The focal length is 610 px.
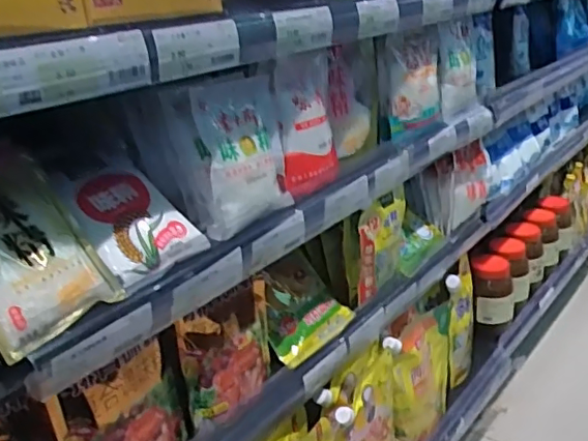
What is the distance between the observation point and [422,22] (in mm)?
806

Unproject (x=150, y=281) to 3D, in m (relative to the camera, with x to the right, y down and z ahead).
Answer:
(-0.132, 0.056, 0.559)

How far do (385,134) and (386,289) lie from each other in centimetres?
22.5

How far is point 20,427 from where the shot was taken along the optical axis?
19.62 inches

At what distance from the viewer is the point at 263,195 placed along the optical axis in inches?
24.67

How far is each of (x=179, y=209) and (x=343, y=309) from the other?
32.4 cm

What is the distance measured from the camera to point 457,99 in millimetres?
981

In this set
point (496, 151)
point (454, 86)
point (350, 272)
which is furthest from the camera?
point (496, 151)

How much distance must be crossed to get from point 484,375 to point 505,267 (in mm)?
223

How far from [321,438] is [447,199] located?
493 mm

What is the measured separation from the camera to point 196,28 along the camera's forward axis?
0.508 m

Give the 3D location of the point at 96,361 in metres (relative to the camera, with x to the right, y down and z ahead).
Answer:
(-0.167, 0.119, 0.512)

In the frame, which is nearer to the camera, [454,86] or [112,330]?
[112,330]

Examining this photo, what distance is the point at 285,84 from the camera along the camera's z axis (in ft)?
2.111

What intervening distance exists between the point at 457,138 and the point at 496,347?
0.497m

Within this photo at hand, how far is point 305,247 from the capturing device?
0.819 metres

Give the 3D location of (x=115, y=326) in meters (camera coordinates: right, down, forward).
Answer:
(-0.156, 0.093, 0.529)

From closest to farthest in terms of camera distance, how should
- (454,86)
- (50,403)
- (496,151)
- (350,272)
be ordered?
(50,403)
(350,272)
(454,86)
(496,151)

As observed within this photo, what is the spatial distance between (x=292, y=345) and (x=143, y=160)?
0.315 meters

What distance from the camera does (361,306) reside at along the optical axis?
841 mm

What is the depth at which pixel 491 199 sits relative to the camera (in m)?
1.233

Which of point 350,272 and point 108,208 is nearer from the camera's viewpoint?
point 108,208

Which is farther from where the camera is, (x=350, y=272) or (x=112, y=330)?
(x=350, y=272)
